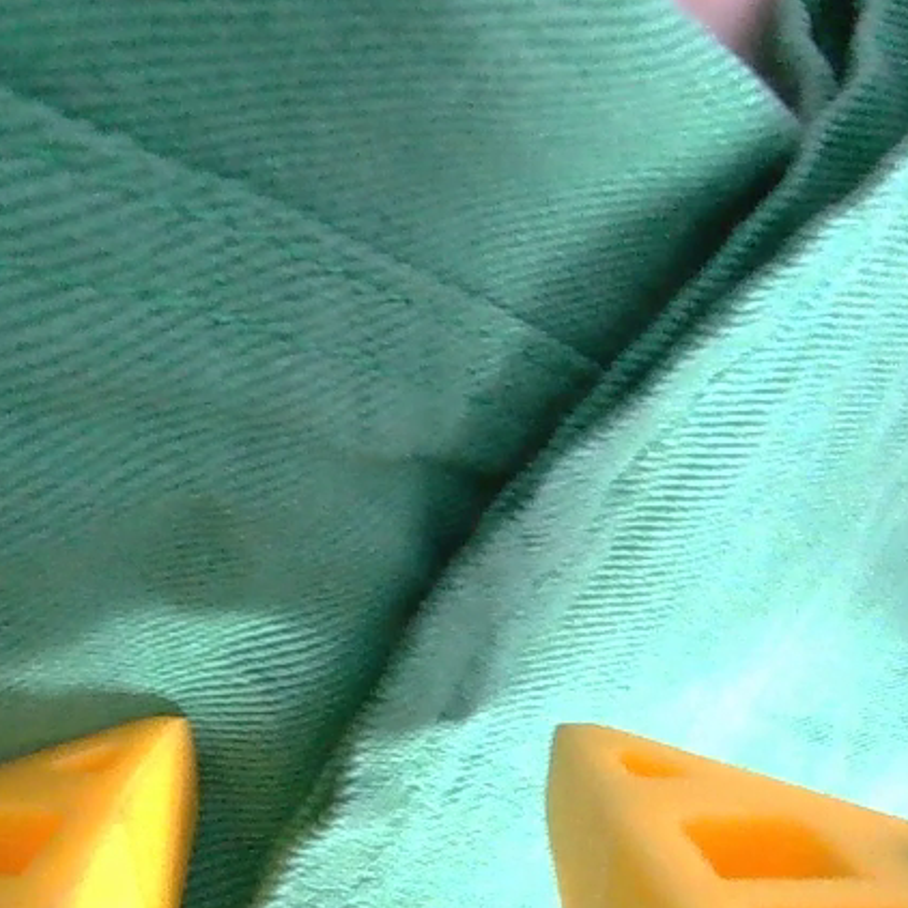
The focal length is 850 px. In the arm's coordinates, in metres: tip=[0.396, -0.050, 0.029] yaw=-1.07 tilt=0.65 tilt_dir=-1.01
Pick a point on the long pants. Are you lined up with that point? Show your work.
Long pants: pixel (121, 252)
Spot straight below the gripper: (368, 760)
Error right in the picture: about -0.020 m
Error up in the picture: about 0.058 m
Picture right, in the arm's axes = (cos(yaw), sin(yaw)) = (cos(-1.07), sin(-1.07)) = (0.480, -0.877)
Picture up, in the arm's axes = (-sin(yaw), cos(yaw)) = (0.877, 0.480)
Move = error right * picture right + error up * picture up = -0.020 * (0.480, -0.877) + 0.058 * (0.877, 0.480) = (0.041, 0.045) m
Goal = tip + move = (0.396, -0.050) + (0.041, 0.045) = (0.437, -0.005) m
Length of the move = sqrt(0.041^2 + 0.045^2) = 0.061 m
Lined up (within 0.02 m)? 0.061 >= 0.02, so no
